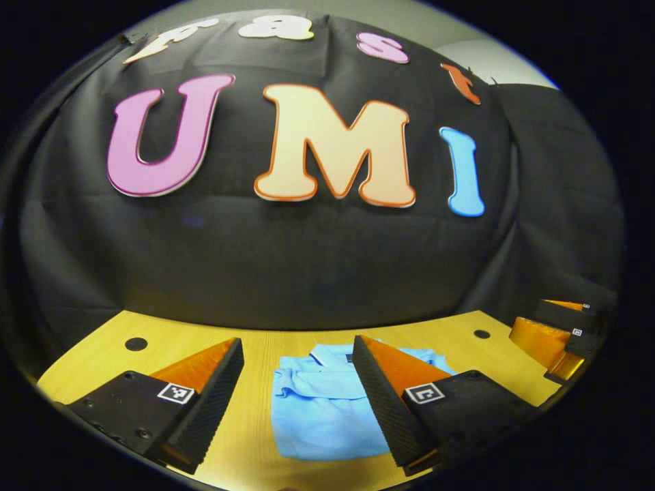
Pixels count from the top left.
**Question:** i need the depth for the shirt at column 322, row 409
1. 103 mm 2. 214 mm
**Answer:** 2

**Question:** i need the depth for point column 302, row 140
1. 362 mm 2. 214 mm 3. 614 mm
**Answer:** 1

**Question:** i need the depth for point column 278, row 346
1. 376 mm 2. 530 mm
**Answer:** 1

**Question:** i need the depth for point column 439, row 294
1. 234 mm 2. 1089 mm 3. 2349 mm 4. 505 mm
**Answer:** 4

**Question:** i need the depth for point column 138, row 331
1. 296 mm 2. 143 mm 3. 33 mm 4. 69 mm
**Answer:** 1

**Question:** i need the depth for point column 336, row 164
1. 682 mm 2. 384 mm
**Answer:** 2

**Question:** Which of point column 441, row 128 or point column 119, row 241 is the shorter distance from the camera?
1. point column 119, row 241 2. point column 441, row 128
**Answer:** 1

